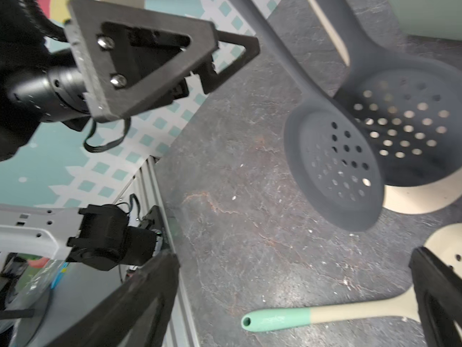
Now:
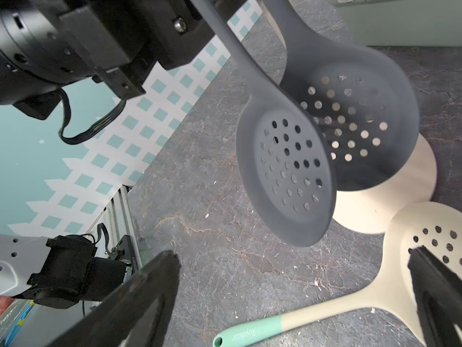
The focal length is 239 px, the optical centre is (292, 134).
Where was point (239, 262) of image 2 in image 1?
[267, 249]
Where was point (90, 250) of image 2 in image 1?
[125, 217]
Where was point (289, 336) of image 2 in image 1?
[316, 328]
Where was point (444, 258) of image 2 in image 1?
out of view
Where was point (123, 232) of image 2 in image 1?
[152, 202]
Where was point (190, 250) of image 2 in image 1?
[217, 229]
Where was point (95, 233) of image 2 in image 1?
[128, 203]
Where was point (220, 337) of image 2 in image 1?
[248, 317]
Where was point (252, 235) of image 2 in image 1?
[280, 224]
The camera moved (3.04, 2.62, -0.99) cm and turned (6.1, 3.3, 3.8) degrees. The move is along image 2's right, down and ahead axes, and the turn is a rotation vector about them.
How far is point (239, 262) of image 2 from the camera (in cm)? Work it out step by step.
Match in image 1: (267, 249)
Lens distortion: small, but non-square pixels can throw off triangulation
Depth by eye: about 34.1 cm
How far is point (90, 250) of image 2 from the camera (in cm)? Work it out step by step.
Match in image 1: (125, 217)
Lens distortion: small, but non-square pixels can throw off triangulation
Depth by eye: about 40.2 cm
